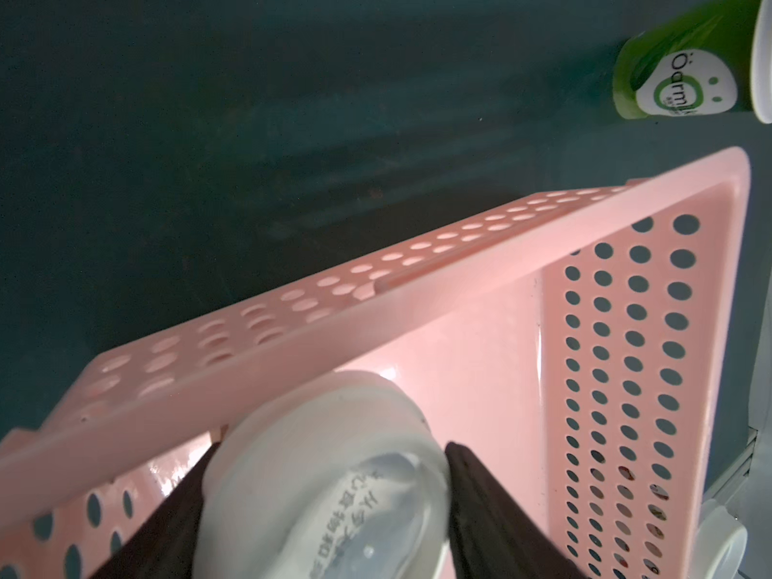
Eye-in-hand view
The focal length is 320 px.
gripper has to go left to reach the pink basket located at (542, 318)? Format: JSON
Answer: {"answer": false}
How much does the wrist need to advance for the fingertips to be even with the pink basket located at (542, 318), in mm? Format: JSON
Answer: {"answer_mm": 113}
